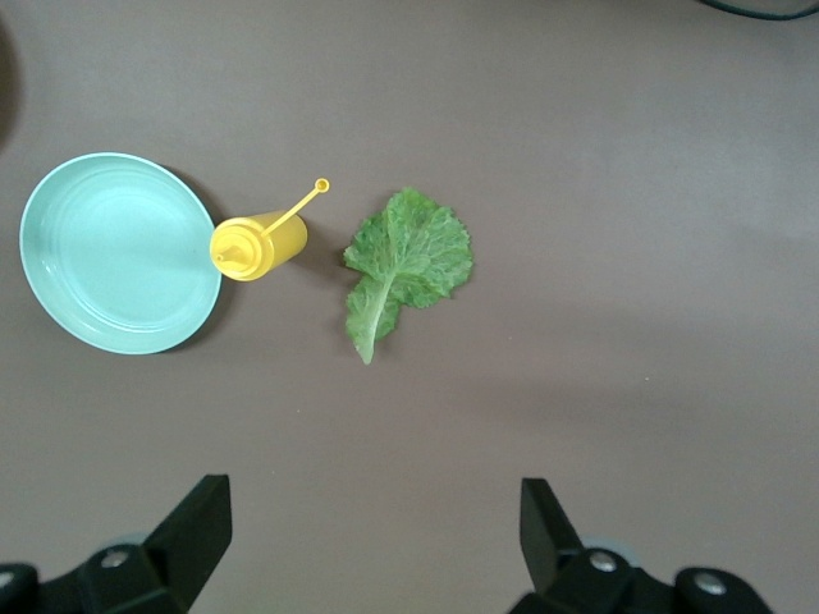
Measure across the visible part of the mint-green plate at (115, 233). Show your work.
Real size ≈ 19.8 cm
Opposite edges: (120, 154), (120, 352)
Apparent size = 352 − 154 = 198 px
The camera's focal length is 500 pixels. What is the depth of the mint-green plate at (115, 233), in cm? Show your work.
Distance = focal length × real size / apparent size = 500 × 19.8 / 198 = 50.0 cm
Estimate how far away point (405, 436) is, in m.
0.55
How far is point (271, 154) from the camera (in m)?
0.48
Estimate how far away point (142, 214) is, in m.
0.49
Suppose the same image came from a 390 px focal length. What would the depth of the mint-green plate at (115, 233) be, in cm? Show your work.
Distance = focal length × real size / apparent size = 390 × 19.8 / 198 = 39.0 cm
